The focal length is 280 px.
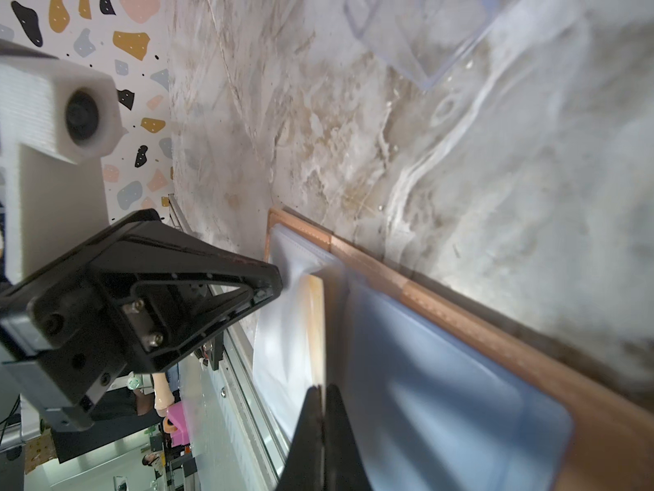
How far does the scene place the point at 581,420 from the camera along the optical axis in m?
0.056

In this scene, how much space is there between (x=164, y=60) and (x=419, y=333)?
63.2 centimetres

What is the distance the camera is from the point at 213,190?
0.286 metres

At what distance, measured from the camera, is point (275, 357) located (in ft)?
0.533

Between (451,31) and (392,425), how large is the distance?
11.3 centimetres

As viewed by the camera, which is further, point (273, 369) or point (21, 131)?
point (273, 369)

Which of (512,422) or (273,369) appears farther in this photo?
(273,369)

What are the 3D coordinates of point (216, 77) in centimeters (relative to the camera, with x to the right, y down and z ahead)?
(-9.6, -13.8, 24.0)

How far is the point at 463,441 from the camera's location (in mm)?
75

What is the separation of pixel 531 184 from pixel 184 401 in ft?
2.800

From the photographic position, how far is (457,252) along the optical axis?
7.7 cm

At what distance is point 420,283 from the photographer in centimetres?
8.8

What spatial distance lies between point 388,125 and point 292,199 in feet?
0.236

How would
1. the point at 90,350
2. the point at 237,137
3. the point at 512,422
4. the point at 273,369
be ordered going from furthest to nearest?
the point at 237,137
the point at 273,369
the point at 90,350
the point at 512,422

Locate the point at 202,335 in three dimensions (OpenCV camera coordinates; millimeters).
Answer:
(-65, 44, 145)

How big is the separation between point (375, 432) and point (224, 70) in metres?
0.253

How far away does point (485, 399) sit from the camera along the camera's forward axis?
0.070 meters

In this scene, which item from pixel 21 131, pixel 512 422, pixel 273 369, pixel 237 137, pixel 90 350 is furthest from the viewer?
pixel 237 137

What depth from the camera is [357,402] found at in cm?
10.9

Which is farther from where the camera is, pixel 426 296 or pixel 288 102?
pixel 288 102

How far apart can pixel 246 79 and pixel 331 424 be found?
197 mm

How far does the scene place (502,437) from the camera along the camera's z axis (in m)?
0.067

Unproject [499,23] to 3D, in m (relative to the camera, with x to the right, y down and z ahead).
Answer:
(0.040, -0.048, 0.064)
